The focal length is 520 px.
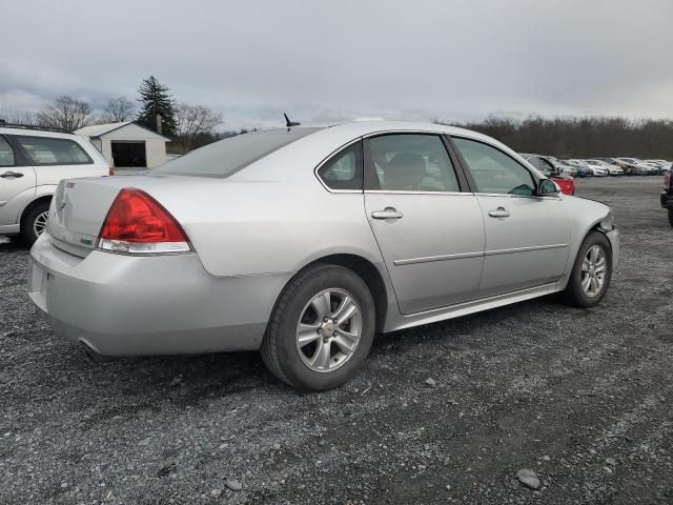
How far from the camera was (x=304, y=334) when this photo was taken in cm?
273

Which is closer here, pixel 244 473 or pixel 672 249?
pixel 244 473

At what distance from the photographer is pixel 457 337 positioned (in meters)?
3.80

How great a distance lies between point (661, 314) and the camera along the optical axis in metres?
4.45

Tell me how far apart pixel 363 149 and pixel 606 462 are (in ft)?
6.57

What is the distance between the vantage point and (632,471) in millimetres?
2188

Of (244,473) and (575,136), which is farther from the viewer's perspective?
(575,136)

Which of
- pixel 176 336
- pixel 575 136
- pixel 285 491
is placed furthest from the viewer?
pixel 575 136

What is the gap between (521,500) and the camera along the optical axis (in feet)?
6.57

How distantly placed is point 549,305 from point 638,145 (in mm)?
87984

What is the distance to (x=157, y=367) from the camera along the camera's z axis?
3.13 meters

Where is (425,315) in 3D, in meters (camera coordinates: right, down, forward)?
(0.57, 0.40, 3.34)

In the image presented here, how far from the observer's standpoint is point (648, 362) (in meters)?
3.38

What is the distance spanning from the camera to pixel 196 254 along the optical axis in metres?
2.36

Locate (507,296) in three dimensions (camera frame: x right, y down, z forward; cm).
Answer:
(127, 32, 388)

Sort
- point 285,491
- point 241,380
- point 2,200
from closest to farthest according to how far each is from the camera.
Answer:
point 285,491 → point 241,380 → point 2,200

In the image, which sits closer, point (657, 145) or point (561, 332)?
point (561, 332)

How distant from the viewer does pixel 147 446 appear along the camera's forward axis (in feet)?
7.59

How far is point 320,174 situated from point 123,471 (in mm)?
1689

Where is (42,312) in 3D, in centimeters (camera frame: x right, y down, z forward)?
(-151, 31, 269)

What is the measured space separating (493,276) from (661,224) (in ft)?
32.3

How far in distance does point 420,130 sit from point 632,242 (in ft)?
22.2

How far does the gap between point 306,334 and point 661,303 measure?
3.73 meters
